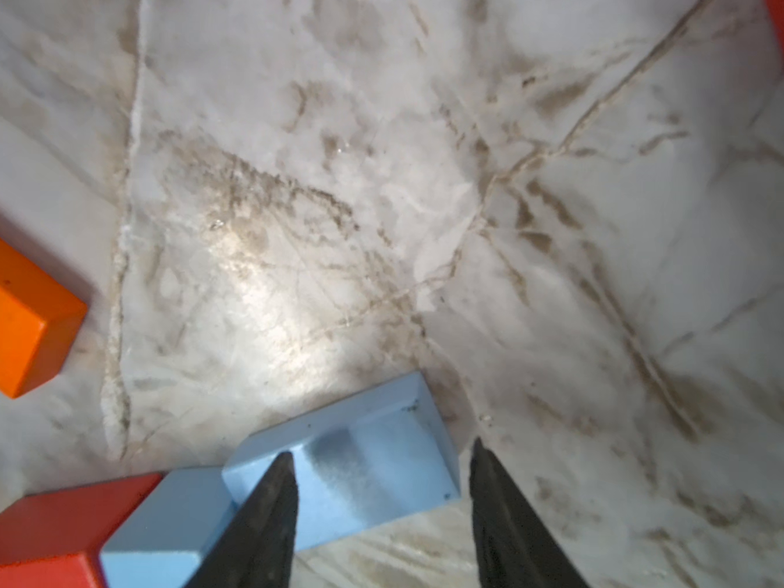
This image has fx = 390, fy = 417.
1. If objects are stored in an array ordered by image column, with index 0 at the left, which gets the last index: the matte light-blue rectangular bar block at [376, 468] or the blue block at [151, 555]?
The matte light-blue rectangular bar block.
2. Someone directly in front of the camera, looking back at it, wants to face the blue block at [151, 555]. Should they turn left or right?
Right.
